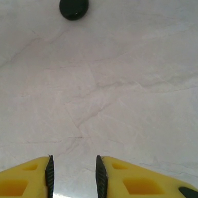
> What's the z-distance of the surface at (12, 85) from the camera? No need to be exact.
From the lens, the surface at (12, 85) is about 14 in away.
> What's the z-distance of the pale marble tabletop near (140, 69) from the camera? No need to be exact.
From the lens, the pale marble tabletop near (140, 69) is about 12 in away.
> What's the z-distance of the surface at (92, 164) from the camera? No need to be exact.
From the lens, the surface at (92, 164) is about 12 in away.
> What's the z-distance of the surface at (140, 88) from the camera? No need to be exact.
From the lens, the surface at (140, 88) is about 11 in away.
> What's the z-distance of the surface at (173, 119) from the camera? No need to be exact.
From the lens, the surface at (173, 119) is about 11 in away.
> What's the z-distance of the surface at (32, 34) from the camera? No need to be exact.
From the lens, the surface at (32, 34) is about 14 in away.
